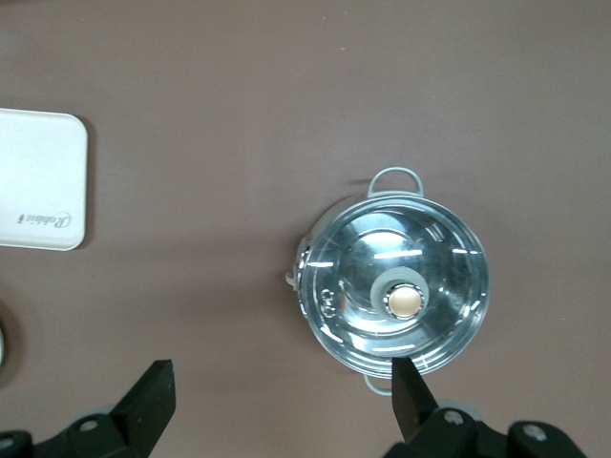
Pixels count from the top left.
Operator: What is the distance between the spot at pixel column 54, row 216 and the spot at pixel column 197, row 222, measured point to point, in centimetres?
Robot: 23.4 cm
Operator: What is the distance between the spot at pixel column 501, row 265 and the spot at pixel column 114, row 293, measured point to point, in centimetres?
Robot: 64.7 cm
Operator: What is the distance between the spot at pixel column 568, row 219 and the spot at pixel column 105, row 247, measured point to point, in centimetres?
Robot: 76.1 cm
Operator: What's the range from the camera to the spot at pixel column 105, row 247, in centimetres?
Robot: 61.3 cm
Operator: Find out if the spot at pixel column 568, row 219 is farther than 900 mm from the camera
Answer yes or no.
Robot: no
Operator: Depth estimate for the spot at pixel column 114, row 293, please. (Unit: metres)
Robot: 0.621 m
